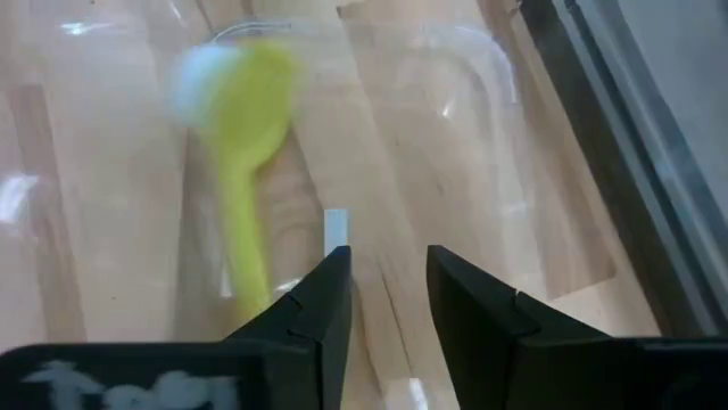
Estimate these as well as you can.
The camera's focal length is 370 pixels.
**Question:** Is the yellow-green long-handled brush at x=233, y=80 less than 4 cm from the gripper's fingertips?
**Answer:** No

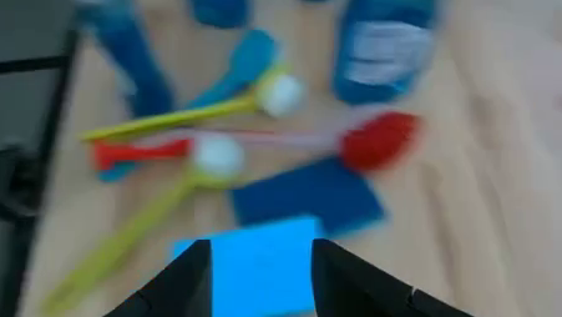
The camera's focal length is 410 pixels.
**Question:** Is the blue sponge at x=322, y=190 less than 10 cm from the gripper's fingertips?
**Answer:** No

